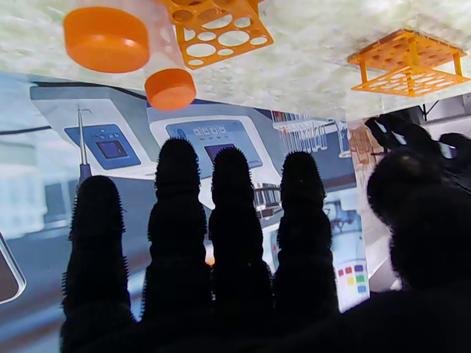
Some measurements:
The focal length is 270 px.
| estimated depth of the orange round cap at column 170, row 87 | 17.7 cm. |
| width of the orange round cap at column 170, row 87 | 3.2 cm. |
